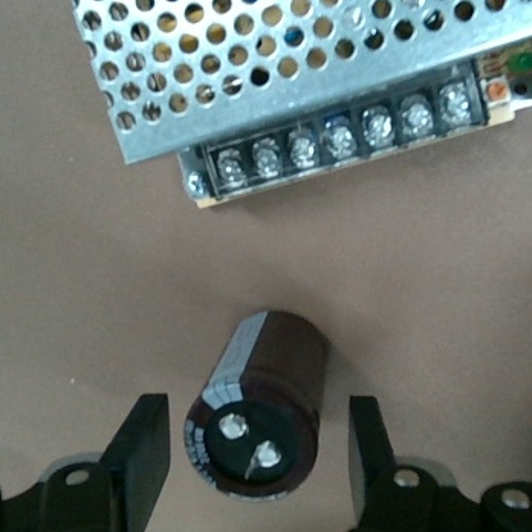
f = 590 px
> width of the capacitor less than 0.014 meters? True or false?
False
> If the capacitor were slid to the perforated metal box seen at [294, 16], which way would it move in the image, down or up?
Up
